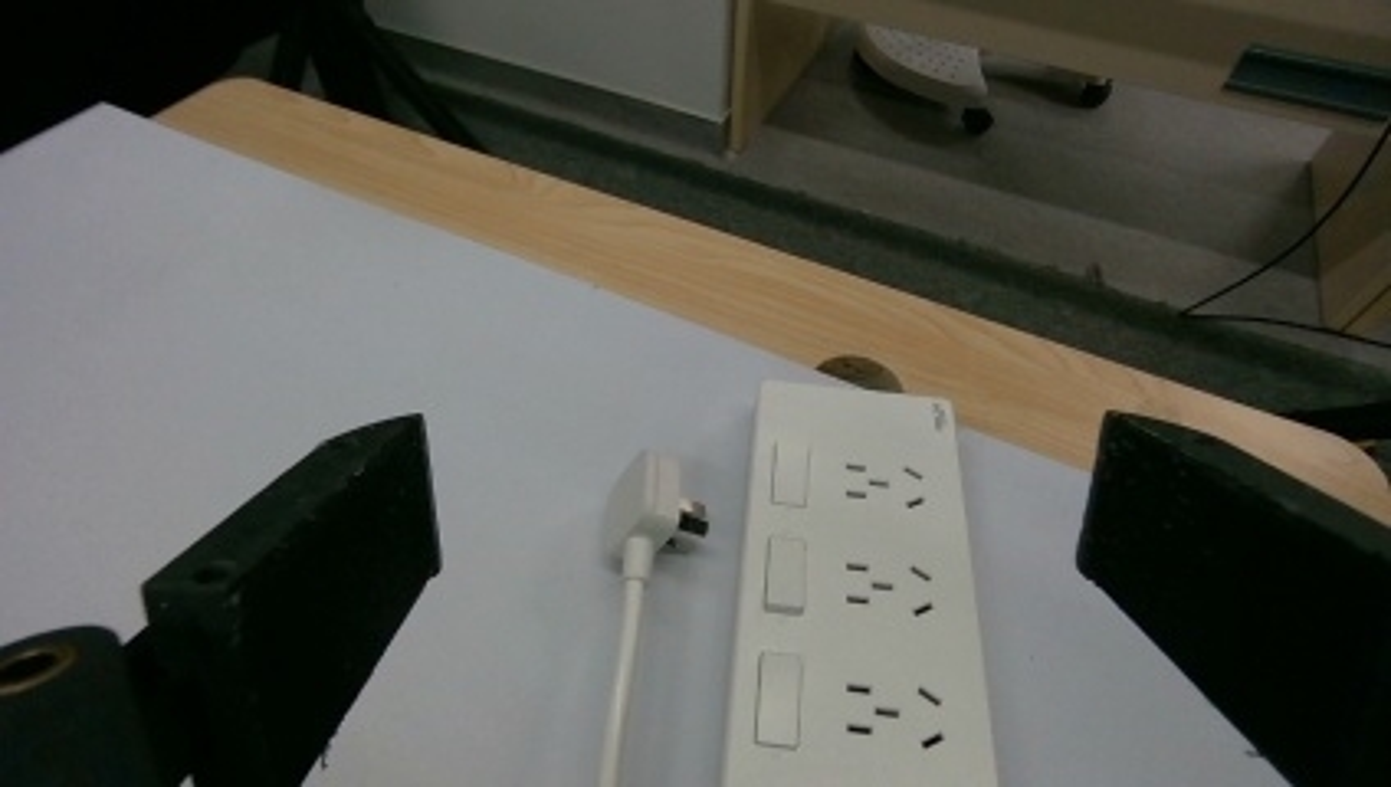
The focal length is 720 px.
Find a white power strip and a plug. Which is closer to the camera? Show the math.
White power strip: pixel (857, 686), depth ≈ 23.6 cm
Plug: pixel (657, 519), depth ≈ 26.2 cm
Compare the depths: 23.6 < 26.2
Closer to the camera: white power strip
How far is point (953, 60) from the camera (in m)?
1.638
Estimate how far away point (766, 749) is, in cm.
22.3
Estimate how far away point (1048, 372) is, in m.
0.385
